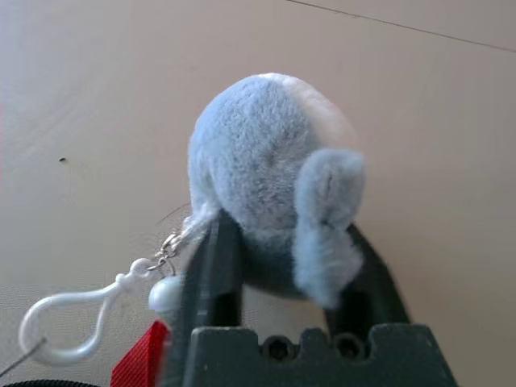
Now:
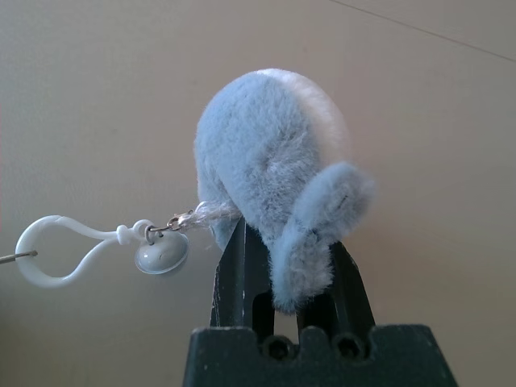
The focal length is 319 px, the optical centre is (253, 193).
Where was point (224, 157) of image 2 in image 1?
moved
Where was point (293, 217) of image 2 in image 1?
moved
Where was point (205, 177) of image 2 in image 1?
moved
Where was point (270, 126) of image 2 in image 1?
moved
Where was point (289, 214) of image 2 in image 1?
moved
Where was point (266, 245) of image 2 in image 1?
moved
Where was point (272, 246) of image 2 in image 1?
moved
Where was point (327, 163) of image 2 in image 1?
moved
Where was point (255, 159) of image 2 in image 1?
moved
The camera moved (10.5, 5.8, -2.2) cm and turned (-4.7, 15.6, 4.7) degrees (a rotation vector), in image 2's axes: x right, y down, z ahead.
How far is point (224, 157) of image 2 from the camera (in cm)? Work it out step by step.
In image 1: it moved, so can't triangulate
Depth by eye ≈ 10.0 cm
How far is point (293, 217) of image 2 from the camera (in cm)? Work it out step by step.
In image 1: it moved, so can't triangulate
Depth by eye ≈ 8.6 cm
